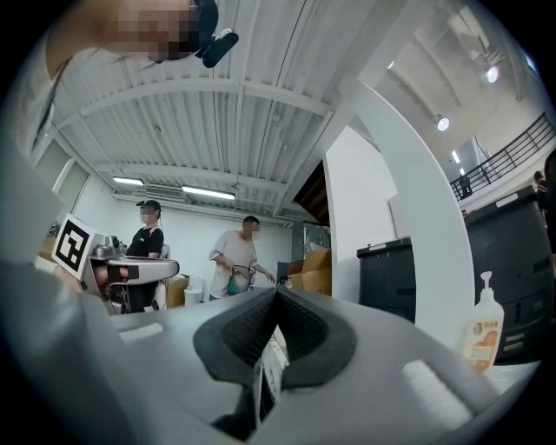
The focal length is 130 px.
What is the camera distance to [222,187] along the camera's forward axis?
308.3cm

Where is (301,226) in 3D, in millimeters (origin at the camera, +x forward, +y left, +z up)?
(2332, -413, -101)

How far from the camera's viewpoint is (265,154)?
6.928ft

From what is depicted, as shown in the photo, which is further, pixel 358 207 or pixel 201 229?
pixel 201 229

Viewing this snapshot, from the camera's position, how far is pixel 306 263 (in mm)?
1241

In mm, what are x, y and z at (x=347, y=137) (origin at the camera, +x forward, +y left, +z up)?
(2149, -1374, 1635)

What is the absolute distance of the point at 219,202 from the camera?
3860 mm

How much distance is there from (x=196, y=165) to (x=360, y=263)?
3153 mm

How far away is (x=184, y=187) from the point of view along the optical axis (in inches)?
96.37

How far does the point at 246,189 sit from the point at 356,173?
2395 millimetres

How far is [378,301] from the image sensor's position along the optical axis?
0.69m

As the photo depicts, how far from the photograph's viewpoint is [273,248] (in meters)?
4.04

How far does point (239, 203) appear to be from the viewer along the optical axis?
3772mm

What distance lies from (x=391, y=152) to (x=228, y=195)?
2.75 metres

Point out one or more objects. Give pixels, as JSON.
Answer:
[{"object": "soap bottle", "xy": [486, 326]}]

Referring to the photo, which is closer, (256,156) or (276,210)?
(256,156)

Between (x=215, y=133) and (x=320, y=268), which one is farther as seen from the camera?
(x=215, y=133)

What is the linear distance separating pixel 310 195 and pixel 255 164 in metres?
1.32
